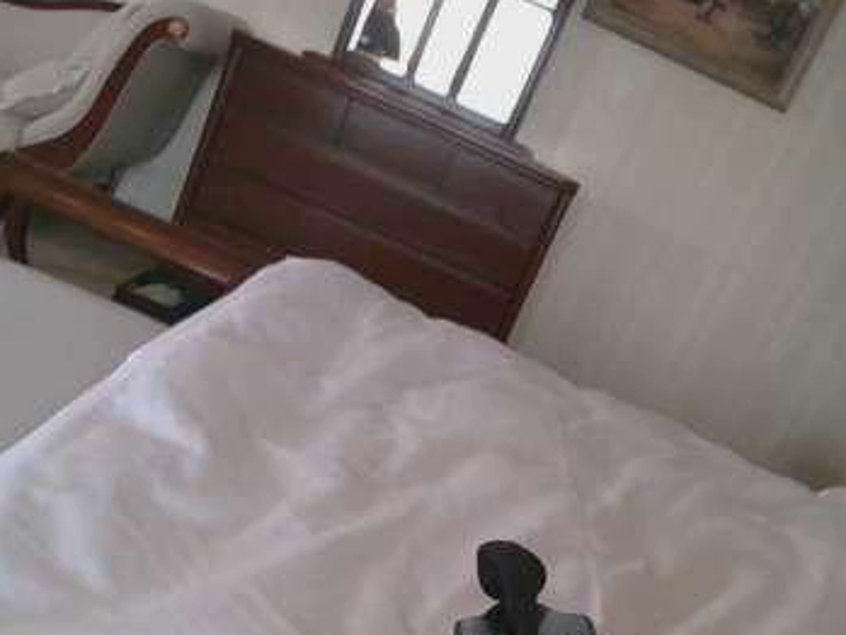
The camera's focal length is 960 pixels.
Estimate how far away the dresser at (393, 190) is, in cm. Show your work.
Actual span ~ 114.2 cm
Edge pixels: (207, 123), (547, 247)
Span in the image = sqrt((547 - 207)**2 + (247 - 123)**2) = 362 px
Distance = focal length * actual span / span in the image = 960 * 114.2 / 362 = 302.9 cm
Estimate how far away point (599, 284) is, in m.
3.616
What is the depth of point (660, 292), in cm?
362.1
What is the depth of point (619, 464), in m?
1.305
